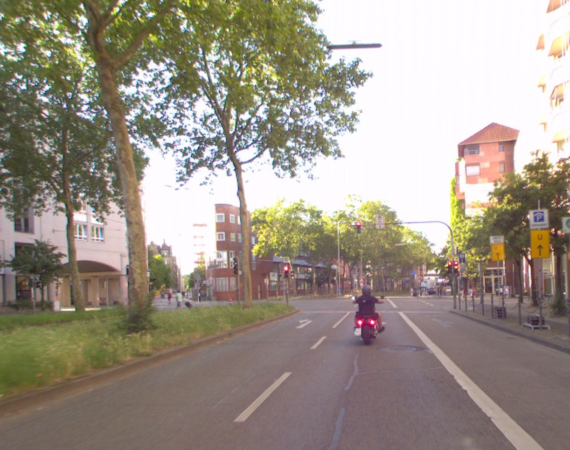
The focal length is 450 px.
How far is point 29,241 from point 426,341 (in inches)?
1807

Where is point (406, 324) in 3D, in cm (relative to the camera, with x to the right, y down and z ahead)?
(497, 392, 1735)

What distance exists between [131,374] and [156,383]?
120cm

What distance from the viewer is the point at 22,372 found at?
7265 millimetres

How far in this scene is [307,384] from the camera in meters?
6.98

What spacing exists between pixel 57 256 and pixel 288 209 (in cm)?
3504

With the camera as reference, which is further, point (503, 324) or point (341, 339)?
point (503, 324)

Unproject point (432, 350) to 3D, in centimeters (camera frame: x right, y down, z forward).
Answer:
(350, 290, 998)

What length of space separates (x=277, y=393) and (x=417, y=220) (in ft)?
81.9

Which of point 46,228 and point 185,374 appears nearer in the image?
point 185,374

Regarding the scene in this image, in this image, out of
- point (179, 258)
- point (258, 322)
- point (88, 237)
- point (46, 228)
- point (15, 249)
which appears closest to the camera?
point (258, 322)

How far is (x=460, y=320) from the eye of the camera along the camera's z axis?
60.6 ft

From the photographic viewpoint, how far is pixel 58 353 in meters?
8.33

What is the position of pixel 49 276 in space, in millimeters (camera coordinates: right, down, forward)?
(-20018, 4805, 43959)

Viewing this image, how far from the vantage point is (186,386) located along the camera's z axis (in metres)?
7.36

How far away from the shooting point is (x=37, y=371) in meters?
7.35

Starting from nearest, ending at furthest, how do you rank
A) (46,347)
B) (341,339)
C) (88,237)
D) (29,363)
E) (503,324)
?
(29,363) < (46,347) < (341,339) < (503,324) < (88,237)

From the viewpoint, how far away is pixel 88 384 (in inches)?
304

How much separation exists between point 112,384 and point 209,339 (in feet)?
17.4

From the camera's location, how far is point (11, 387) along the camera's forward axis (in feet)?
22.4

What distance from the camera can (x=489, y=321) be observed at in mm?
16209

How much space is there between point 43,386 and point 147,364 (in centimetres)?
263

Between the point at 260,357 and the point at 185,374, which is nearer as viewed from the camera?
the point at 185,374
